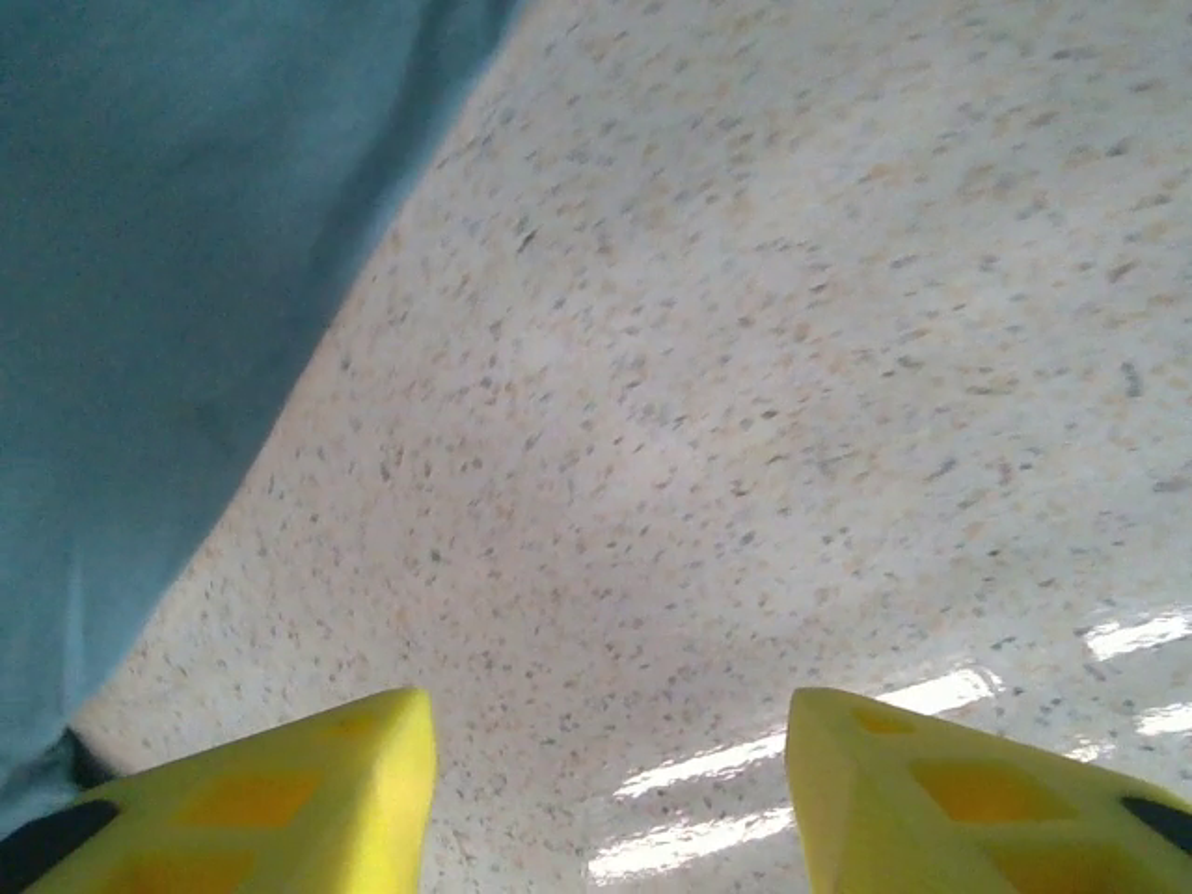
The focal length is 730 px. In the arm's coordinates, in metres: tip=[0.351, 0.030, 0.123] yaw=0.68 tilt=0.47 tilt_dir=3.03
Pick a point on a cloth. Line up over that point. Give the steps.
Cloth: pixel (209, 159)
Going straight down, the gripper lands at: (748, 531)
Gap right in the image ≈ -0.174 m
Gap up in the image ≈ 0.114 m
Image right, in the arm's axes = (cos(yaw), sin(yaw)) = (cos(0.68), sin(0.68)) = (0.778, 0.629)
Image up, in the arm's axes = (-sin(yaw), cos(yaw)) = (-0.629, 0.778)
Move = gap right × image right + gap up × image up = -0.174 × (0.778, 0.629) + 0.114 × (-0.629, 0.778) = (-0.207, -0.021) m
Goal = tip + move = (0.351, 0.030) + (-0.207, -0.021) = (0.144, 0.009) m
Length of the move = √((-0.207)² + (-0.021)²) = 0.208 m
Already lined up (within 0.02 m)? 0.208 ≥ 0.02, so no
